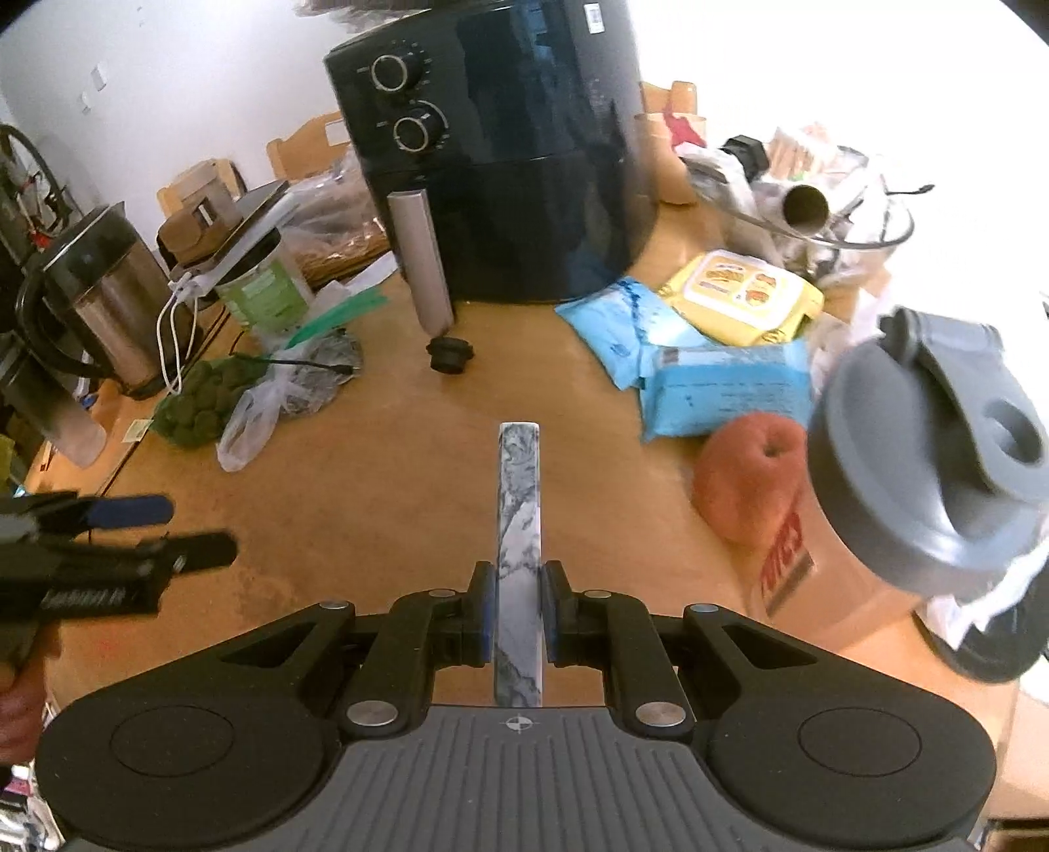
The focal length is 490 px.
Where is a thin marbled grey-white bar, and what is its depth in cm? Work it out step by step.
Position in the image: (518, 622)
Opposite edges: (497, 564), (540, 564)
Apparent span = 540 − 497 = 43 px
Physical span ≈ 1.1 cm
Distance from the camera = focal length × physical span ÷ apparent span = 490 × 1.1 ÷ 43 = 12.5 cm
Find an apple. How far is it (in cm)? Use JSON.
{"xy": [748, 474], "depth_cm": 23.9}
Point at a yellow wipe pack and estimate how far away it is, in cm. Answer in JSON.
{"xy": [741, 300], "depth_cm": 34.2}
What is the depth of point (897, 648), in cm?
21.1
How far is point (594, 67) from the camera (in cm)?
28.0
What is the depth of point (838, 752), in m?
0.042
